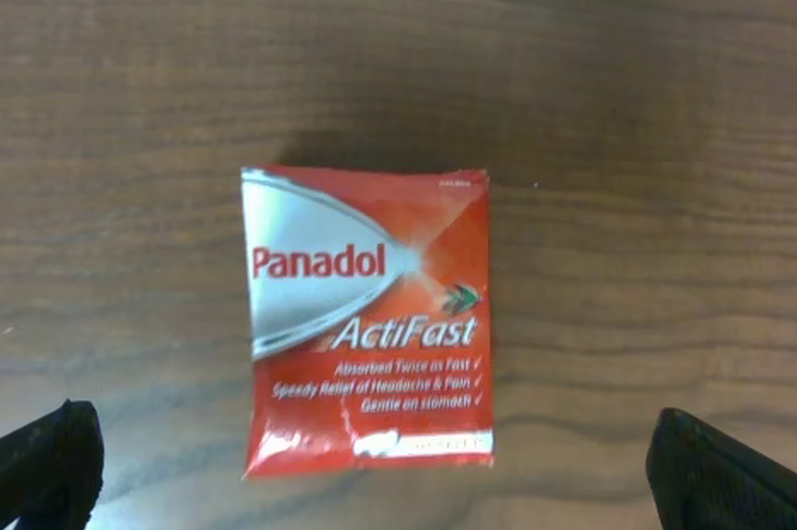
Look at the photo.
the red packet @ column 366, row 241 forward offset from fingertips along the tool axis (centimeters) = 6.9
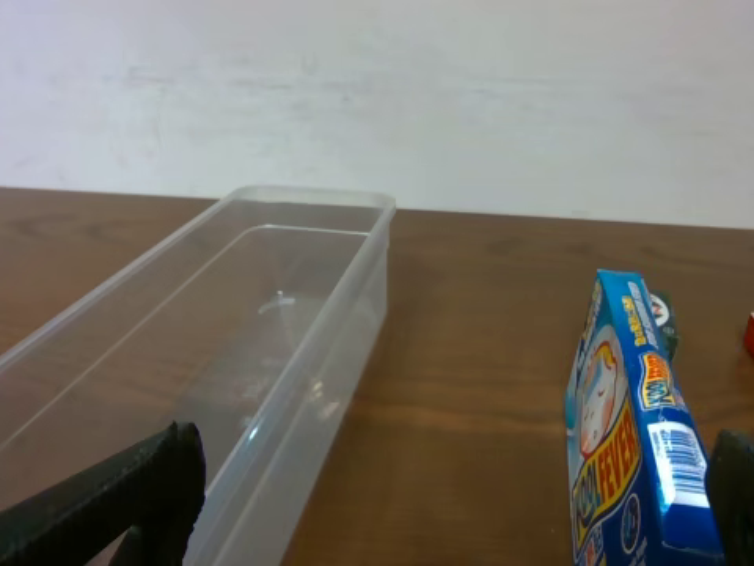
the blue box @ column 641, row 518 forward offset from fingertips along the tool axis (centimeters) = 3.2
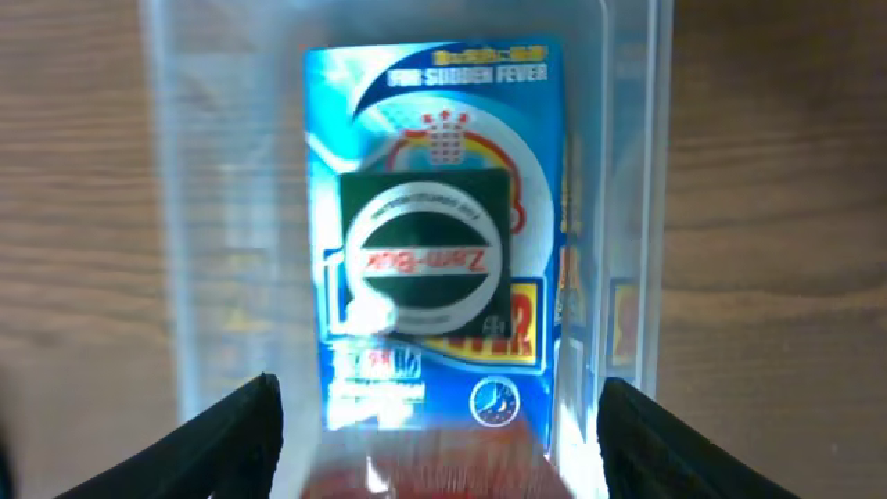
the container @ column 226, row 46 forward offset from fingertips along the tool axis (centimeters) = 16.7
